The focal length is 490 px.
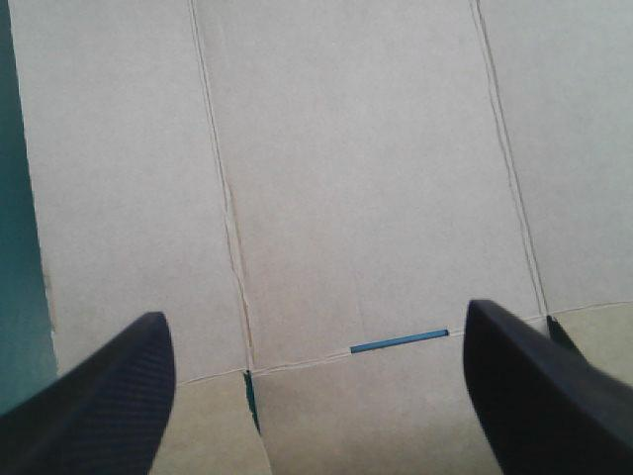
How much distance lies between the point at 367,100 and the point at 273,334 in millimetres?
155

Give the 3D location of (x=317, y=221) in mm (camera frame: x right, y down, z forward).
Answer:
(3, 5, 298)

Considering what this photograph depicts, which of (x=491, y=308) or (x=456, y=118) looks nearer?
(x=491, y=308)

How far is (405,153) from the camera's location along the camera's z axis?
0.304 m

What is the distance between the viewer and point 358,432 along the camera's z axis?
0.940 feet

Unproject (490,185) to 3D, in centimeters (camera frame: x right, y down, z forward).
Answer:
(11.0, -1.7, 30.4)

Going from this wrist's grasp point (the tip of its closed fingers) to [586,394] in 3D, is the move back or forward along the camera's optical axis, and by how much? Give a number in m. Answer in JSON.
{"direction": "back", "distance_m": 0.043}

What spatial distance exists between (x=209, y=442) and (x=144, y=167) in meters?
0.159

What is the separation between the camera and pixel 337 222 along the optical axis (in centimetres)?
29.8

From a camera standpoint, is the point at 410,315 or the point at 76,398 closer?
the point at 76,398

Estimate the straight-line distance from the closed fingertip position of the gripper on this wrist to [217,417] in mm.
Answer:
169

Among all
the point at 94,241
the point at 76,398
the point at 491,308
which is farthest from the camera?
the point at 94,241

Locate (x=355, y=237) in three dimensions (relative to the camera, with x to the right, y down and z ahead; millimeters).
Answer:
(26, 15, 298)

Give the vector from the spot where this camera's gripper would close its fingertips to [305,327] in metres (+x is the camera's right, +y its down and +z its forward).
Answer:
(-0.006, 0.036, 0.172)

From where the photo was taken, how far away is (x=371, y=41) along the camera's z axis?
0.312m

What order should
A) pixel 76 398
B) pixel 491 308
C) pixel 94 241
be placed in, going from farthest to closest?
pixel 94 241
pixel 491 308
pixel 76 398

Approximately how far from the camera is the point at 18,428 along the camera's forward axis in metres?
0.071

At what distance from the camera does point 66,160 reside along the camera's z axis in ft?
0.971

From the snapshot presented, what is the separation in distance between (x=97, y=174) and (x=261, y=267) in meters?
0.113

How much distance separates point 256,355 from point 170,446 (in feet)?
0.214

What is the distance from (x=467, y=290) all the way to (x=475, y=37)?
160 mm

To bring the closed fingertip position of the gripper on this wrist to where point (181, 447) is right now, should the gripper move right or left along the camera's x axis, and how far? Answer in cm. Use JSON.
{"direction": "left", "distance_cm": 6.7}

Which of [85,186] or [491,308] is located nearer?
[491,308]

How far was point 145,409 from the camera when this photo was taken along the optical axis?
102mm

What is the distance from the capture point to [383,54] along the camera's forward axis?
0.311 meters

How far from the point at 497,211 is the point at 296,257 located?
0.418 ft

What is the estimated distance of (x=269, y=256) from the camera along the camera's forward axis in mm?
295
